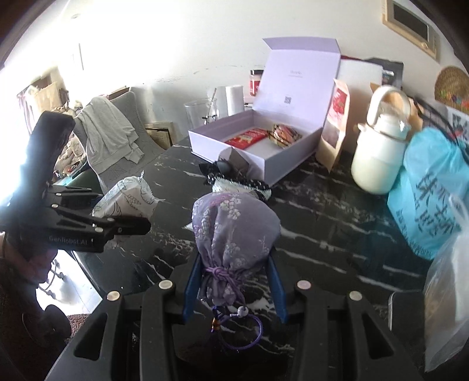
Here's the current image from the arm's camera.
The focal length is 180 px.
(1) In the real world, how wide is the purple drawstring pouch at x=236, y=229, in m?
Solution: About 0.042 m
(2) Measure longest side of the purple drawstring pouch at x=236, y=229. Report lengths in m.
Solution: About 0.068 m
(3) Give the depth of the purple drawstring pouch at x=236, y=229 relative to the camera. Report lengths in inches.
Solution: About 3.9 in
